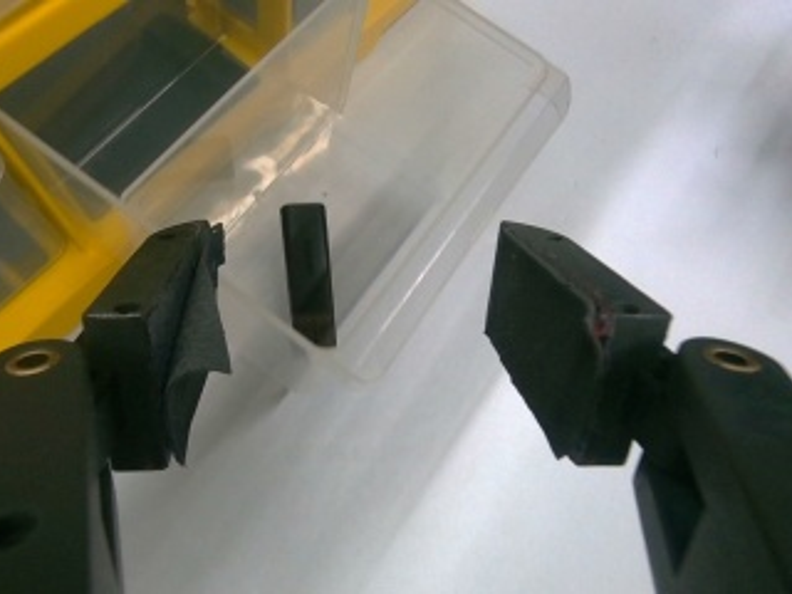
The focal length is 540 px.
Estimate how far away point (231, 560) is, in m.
0.201
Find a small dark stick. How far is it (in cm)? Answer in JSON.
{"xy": [305, 246], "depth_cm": 21.1}
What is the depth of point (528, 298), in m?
0.099
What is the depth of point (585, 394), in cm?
8.3
